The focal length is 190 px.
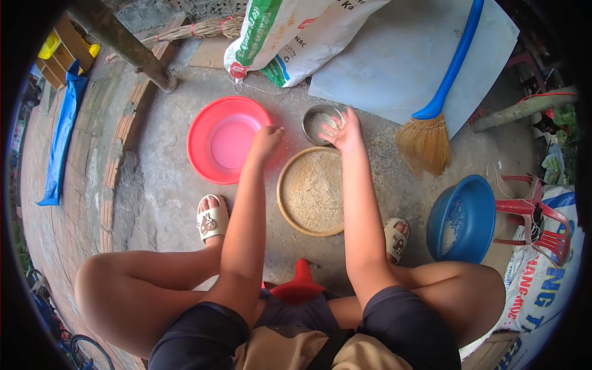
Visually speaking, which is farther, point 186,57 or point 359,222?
point 186,57

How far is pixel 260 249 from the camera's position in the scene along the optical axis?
1.062ft

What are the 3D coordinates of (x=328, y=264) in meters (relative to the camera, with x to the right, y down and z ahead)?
(0.093, 0.264, 0.582)

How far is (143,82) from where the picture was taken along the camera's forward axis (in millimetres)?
494

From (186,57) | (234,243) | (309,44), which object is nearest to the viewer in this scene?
(234,243)

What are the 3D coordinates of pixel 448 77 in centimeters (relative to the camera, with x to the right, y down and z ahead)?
(41.9, -30.1, 34.8)

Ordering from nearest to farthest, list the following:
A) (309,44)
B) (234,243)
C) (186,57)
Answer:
(234,243)
(309,44)
(186,57)

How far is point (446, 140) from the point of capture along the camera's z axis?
50.9cm

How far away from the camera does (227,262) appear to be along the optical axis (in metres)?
0.29

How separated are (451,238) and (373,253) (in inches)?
24.11

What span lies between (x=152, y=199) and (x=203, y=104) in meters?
0.40

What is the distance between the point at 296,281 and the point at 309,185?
0.28 meters

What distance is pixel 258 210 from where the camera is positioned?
34.2 centimetres

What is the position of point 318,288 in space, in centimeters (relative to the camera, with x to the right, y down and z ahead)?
(4.6, 27.3, 44.0)

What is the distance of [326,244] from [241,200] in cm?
35.4

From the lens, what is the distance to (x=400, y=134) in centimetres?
57.5

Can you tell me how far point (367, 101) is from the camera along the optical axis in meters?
0.57

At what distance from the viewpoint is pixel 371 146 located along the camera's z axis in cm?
59.7

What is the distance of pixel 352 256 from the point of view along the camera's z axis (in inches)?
12.93

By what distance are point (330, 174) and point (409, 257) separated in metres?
0.42

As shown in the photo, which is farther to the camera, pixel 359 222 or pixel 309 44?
pixel 309 44

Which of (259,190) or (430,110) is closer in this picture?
(259,190)

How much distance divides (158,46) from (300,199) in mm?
898
